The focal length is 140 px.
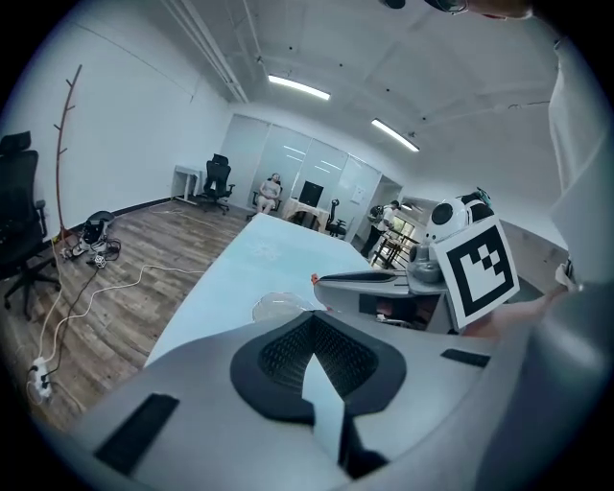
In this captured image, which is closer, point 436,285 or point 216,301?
point 436,285

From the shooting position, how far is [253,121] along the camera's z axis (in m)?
2.731

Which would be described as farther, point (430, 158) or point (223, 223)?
point (430, 158)

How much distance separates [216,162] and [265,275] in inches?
106.86

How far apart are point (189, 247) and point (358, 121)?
4.379m

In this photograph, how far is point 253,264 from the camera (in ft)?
1.468

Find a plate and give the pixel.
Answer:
[278, 305]

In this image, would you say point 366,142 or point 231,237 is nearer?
point 231,237

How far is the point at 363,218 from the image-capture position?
3.862m

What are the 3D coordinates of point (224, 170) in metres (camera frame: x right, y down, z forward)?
(-1.465, -1.278, 2.204)

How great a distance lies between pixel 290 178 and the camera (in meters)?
3.335

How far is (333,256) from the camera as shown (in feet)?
2.538

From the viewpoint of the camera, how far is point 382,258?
3.660 metres

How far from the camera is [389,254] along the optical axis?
3.649 metres

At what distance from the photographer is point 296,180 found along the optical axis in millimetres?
3365

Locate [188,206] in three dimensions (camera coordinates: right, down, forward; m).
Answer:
(-2.248, -0.673, 2.236)

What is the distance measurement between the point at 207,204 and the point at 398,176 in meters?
4.932

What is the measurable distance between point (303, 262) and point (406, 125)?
410.4 cm
